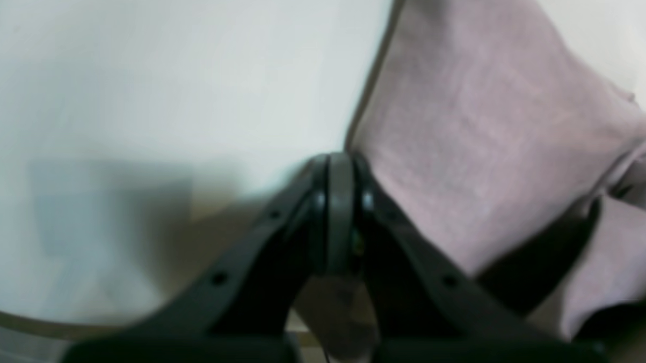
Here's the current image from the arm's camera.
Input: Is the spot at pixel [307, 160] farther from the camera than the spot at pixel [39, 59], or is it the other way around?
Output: the spot at pixel [307, 160]
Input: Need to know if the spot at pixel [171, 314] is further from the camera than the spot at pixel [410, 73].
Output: nope
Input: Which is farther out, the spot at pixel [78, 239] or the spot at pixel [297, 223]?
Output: the spot at pixel [78, 239]
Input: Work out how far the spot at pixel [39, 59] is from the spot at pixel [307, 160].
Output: 0.082 m
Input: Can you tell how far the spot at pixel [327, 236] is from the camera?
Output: 0.098 m
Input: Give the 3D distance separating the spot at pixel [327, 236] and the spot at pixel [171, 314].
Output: 0.053 m
